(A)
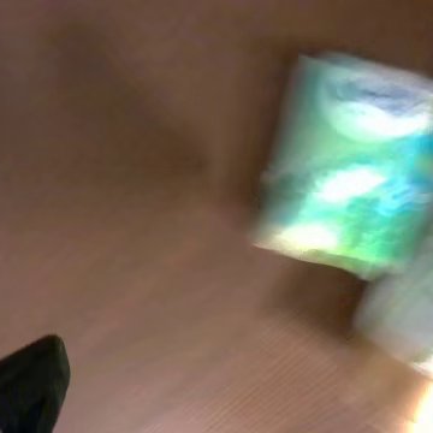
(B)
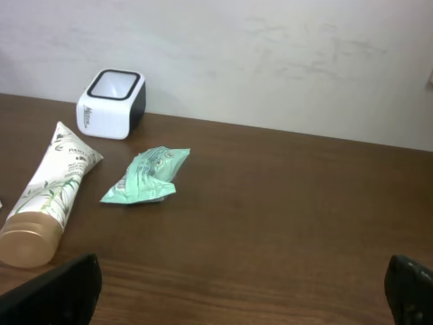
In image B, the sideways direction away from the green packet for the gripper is right.
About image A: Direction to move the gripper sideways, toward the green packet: right.
